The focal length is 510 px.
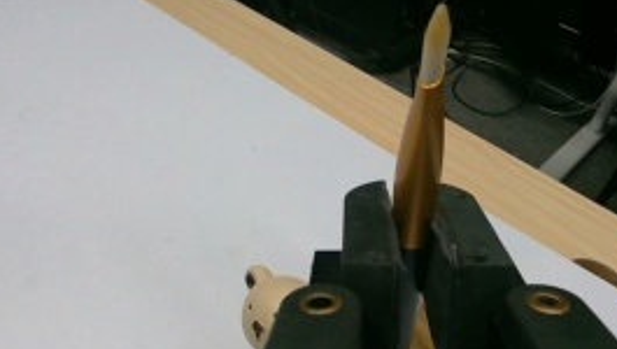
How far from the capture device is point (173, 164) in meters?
0.35

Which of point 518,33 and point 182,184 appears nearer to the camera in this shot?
point 182,184

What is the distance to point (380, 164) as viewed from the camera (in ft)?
1.19

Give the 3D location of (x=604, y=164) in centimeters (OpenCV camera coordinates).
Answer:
(89.9, -3.3, 145.1)

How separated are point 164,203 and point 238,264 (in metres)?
0.07

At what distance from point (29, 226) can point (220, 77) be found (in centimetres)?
18.9

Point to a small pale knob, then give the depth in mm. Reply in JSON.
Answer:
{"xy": [257, 303], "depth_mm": 155}

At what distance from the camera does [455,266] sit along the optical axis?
7.4 cm

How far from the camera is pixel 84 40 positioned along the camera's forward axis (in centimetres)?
45.6

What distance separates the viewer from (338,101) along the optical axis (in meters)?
0.45

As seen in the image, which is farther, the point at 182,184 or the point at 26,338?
the point at 182,184

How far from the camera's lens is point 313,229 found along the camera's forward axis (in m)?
0.31

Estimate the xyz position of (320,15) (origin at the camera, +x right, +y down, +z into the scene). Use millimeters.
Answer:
(42, -511, 1651)

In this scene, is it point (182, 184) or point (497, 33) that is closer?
point (182, 184)

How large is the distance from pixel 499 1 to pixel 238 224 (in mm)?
1926

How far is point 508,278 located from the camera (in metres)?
0.07

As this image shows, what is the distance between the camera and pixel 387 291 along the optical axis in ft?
0.24
